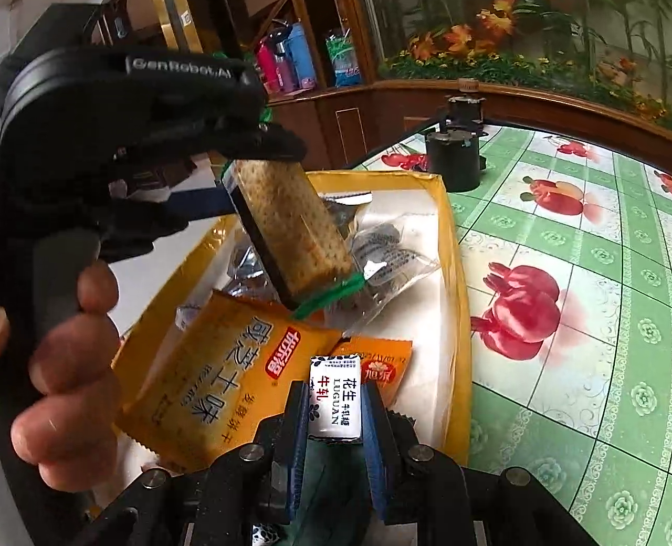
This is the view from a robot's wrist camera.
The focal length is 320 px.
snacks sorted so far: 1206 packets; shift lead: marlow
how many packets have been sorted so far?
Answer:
1206 packets have been sorted so far.
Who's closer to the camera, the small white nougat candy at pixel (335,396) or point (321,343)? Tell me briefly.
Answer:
The small white nougat candy at pixel (335,396) is nearer the lens.
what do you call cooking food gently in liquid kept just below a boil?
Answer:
simmering
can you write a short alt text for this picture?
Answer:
grippers reaching over a yellow-edged box of wrapped snacks beside a patterned tablecloth.
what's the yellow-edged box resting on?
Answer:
it's resting on a table with a green and white checked cover printed with red fruit.
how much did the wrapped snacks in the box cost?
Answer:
i can't tell what they cost from the photo.
